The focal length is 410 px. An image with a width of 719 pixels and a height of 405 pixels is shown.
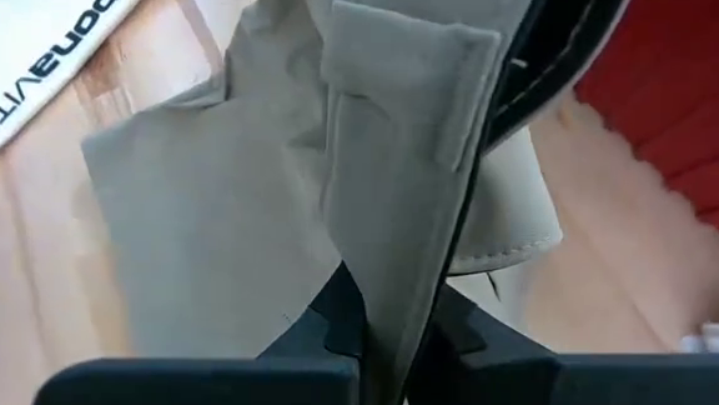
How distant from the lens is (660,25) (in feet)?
0.75

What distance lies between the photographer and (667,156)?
29.2 centimetres

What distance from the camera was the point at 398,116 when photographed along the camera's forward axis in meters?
0.07

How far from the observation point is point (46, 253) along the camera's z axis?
0.34 metres

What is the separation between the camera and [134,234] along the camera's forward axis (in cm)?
33.8

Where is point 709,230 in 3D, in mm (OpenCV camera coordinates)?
(267, 21, 312)

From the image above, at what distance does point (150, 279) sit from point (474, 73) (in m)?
0.33

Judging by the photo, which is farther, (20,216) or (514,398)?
(20,216)

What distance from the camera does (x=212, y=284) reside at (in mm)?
321

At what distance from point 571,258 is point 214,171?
11.78 inches

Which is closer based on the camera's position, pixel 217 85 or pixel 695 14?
pixel 695 14

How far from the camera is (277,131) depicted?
1.145ft

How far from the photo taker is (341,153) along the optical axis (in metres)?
0.09

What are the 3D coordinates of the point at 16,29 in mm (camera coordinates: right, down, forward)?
(-339, -171, 391)

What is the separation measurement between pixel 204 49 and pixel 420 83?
1.259 ft

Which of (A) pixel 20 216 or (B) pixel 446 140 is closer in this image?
(B) pixel 446 140

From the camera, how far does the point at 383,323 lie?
0.256 ft

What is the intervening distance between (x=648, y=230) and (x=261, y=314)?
306mm

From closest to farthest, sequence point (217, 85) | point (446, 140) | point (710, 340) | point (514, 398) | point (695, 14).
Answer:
point (514, 398), point (446, 140), point (695, 14), point (710, 340), point (217, 85)

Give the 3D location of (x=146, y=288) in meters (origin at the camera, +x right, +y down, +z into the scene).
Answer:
(-0.174, 0.070, 0.323)

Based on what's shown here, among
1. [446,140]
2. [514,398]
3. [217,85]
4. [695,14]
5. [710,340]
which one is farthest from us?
[217,85]

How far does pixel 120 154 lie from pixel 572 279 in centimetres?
39.3

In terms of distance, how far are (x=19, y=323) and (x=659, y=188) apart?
0.53m
